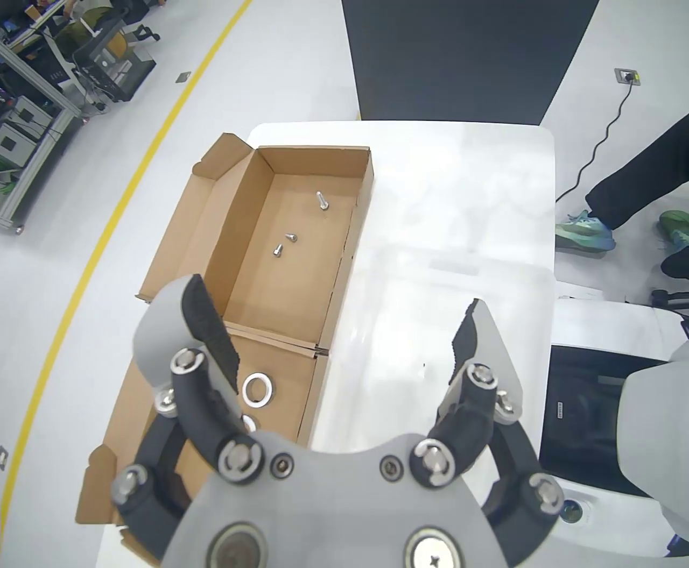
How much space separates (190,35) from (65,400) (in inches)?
127.79

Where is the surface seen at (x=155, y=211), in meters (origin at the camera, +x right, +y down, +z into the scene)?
(-1.181, -0.499, 1.639)

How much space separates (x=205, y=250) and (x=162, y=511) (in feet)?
1.441

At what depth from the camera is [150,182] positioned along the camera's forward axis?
68.27 inches

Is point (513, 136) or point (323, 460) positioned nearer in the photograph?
point (323, 460)

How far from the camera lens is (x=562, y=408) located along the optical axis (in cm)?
62.0

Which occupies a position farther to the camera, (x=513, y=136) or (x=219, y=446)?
(x=513, y=136)

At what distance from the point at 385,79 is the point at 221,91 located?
155.8cm

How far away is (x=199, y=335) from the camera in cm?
8.8

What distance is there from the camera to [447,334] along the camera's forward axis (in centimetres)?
35.8

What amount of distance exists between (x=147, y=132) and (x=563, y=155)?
2.735 metres

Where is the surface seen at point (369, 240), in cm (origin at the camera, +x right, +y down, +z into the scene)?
(5.6, -7.9, 42.6)

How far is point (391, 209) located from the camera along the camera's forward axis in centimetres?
43.4

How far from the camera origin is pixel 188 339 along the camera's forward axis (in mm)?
82

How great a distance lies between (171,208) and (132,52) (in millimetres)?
1945

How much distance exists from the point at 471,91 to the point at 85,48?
9.759 ft

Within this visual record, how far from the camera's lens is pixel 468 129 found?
445 millimetres

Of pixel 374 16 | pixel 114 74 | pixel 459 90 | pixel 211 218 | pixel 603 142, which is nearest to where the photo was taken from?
pixel 211 218

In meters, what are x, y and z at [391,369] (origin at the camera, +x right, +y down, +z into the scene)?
(0.078, 0.115, 0.361)

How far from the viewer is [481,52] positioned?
78.1 centimetres

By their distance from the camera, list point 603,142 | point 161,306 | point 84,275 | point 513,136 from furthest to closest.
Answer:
1. point 84,275
2. point 603,142
3. point 513,136
4. point 161,306

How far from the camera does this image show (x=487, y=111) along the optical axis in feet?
3.196

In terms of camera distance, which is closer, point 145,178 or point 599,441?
point 599,441
